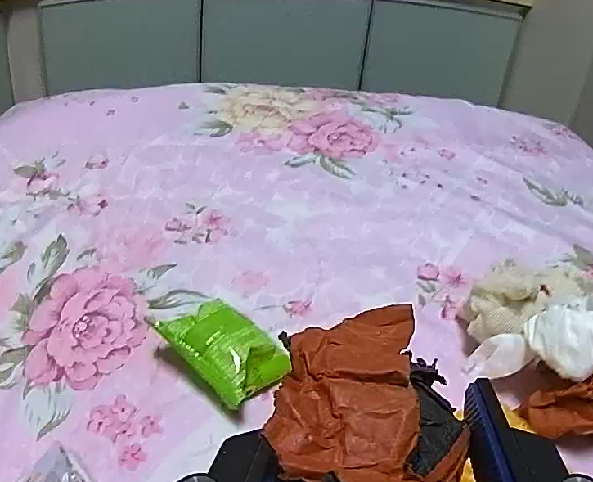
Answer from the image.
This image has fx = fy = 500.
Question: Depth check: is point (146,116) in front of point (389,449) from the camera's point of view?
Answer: No.

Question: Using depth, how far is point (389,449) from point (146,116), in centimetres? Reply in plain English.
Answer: From point (389,449) to point (146,116) it is 42.0 centimeters.

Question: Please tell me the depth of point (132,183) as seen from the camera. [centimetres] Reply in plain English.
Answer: The distance between the camera and point (132,183) comes out to 36.2 centimeters.

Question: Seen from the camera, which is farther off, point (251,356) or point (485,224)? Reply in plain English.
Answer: Of the pair point (251,356) and point (485,224), the one farther out is point (485,224).

